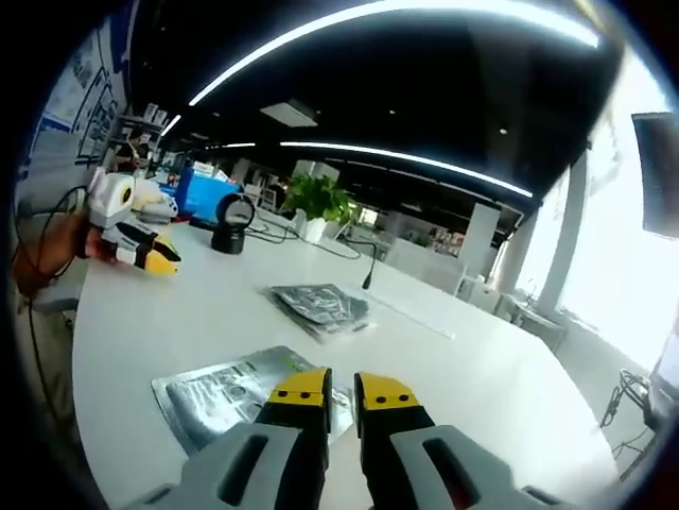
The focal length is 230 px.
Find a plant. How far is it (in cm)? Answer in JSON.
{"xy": [316, 196], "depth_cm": 94.5}
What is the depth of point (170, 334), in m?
0.162
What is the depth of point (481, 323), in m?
0.642
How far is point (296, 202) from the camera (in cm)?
95.2
